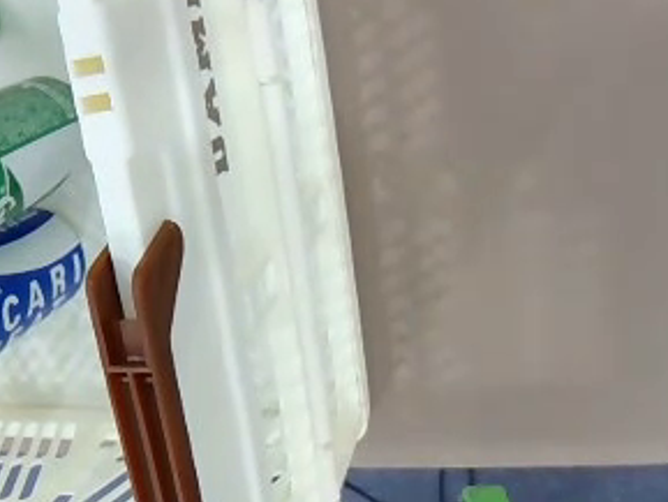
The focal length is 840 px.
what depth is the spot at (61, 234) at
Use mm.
368 mm
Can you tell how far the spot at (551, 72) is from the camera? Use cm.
32.8 cm
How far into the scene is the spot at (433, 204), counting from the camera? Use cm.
35.5 cm
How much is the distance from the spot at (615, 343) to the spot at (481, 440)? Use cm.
7.9 cm
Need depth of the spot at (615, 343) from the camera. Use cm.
35.9 cm
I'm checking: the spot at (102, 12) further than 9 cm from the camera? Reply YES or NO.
YES
